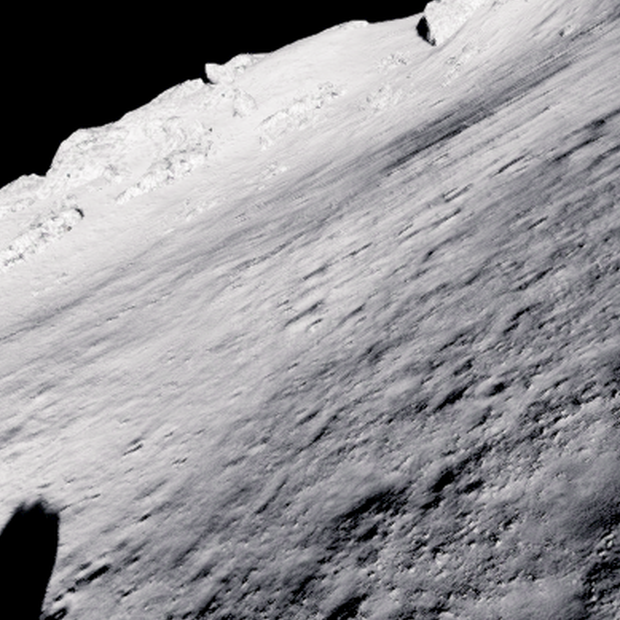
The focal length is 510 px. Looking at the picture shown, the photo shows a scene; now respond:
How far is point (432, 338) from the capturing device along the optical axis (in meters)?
11.5

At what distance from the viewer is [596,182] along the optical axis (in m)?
12.6

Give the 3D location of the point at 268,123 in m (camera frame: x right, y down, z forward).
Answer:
(-4.57, -20.84, 62.02)

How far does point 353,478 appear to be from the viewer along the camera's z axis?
29.9ft

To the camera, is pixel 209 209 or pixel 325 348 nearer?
pixel 325 348

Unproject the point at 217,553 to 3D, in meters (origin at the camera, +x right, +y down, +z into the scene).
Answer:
(-1.88, 4.99, 9.93)

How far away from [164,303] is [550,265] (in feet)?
74.1

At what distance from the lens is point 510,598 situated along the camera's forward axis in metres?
5.27

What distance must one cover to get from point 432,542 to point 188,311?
21.2 meters

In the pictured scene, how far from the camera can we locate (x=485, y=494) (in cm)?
680

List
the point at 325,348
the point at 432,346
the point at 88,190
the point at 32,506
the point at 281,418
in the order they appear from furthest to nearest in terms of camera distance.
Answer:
the point at 88,190 > the point at 32,506 > the point at 325,348 > the point at 281,418 > the point at 432,346

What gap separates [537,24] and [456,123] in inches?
932

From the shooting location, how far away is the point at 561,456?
6506 millimetres

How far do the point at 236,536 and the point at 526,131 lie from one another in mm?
17843

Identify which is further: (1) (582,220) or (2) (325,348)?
(2) (325,348)

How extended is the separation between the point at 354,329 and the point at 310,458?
5072mm

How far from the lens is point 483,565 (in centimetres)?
589

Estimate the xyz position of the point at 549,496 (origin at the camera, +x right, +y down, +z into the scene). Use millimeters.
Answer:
(3050, 2378, 6110)

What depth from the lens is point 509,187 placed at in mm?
16246

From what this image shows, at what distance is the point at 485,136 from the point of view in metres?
23.1

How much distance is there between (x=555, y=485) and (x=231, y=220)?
3979cm

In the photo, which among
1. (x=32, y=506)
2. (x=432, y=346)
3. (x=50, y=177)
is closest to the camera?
(x=432, y=346)

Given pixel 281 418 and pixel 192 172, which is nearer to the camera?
pixel 281 418
